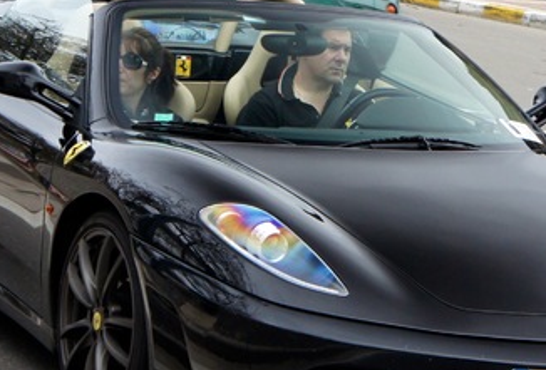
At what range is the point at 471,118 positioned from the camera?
231 inches

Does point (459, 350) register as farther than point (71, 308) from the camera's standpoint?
No

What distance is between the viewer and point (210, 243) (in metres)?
4.66

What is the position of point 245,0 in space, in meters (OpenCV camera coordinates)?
(-0.09, -0.63, 6.24)

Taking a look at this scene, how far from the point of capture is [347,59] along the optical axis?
5898mm

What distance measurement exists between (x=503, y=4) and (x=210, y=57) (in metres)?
19.4

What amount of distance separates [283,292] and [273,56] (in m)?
1.51

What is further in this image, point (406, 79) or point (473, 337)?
point (406, 79)

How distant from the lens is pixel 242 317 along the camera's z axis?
14.6ft

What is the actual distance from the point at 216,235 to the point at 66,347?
854 mm

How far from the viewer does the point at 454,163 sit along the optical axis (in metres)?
5.38

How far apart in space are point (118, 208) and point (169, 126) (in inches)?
22.2

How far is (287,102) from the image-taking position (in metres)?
5.69

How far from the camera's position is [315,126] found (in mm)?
5625

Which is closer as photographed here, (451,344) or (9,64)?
(451,344)

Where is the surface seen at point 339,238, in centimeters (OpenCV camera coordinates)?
(17, 14, 470)

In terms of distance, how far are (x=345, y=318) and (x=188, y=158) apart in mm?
870

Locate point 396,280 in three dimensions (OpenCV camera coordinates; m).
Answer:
(0.31, 0.24, 4.59)

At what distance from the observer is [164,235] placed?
4.76 meters

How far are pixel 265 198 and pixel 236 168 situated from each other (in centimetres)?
26

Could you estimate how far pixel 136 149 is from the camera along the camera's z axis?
5205 mm
